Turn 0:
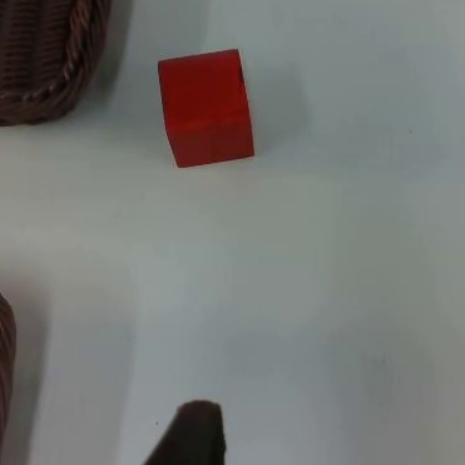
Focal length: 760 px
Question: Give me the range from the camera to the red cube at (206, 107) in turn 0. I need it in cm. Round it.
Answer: 44cm

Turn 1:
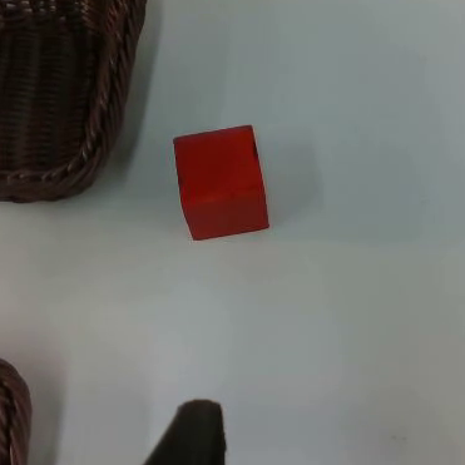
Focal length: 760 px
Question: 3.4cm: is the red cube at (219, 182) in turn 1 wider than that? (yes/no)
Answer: yes

